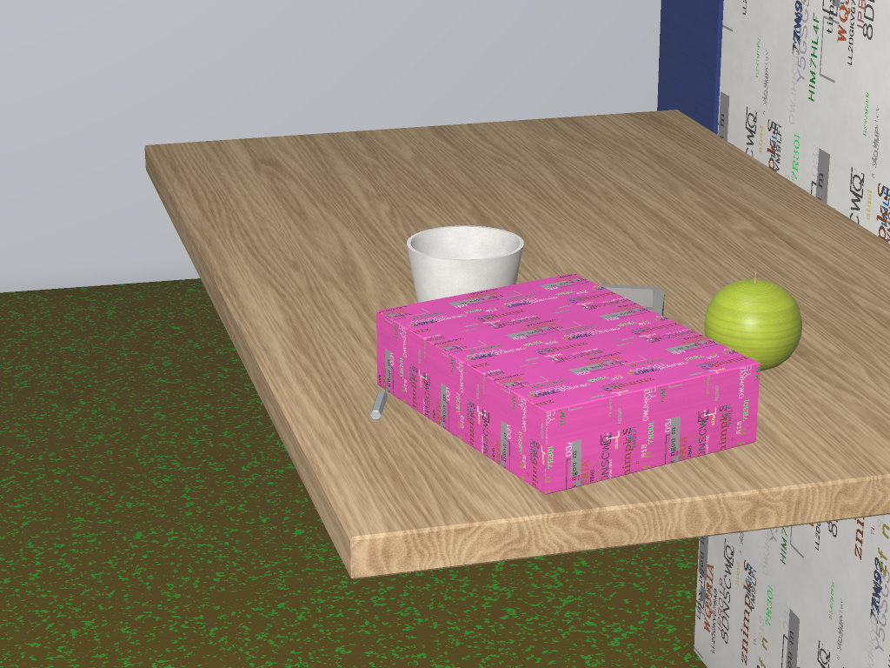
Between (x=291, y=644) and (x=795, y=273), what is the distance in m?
1.08

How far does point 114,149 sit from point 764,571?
6.358ft

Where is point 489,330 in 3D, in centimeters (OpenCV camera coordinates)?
(3.2, -0.2, 147.0)

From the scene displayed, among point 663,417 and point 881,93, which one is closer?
point 663,417

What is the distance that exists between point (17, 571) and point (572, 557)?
76.7cm

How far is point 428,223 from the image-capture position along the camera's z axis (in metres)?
1.92

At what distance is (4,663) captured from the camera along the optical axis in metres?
2.58

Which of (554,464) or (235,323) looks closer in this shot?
(554,464)

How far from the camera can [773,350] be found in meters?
1.53

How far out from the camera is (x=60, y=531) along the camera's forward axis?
294.4 centimetres

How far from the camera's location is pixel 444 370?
4.714ft

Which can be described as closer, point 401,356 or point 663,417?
point 663,417

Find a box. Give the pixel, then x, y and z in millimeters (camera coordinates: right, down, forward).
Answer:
(567, 380), at (82, 31, 1378)

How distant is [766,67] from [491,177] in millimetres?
365

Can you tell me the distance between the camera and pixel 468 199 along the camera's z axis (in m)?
2.00

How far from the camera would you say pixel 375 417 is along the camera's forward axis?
4.816 feet

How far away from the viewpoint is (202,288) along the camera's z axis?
156.35 inches

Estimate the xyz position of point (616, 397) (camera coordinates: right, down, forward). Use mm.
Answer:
(113, 42, 1353)
